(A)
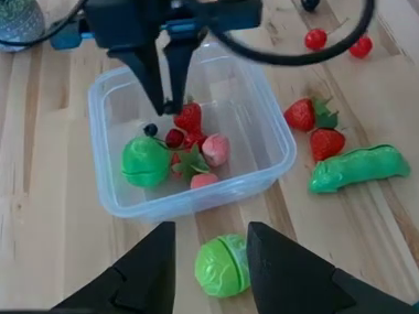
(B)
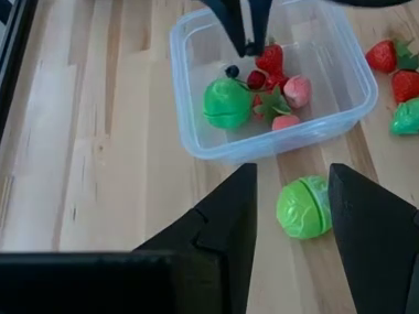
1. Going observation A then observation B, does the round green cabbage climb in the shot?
yes
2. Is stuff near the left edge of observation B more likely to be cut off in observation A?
yes
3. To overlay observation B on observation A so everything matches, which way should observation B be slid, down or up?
down
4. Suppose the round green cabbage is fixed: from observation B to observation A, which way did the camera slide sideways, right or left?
right
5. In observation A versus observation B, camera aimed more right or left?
right
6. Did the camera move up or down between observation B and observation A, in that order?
up
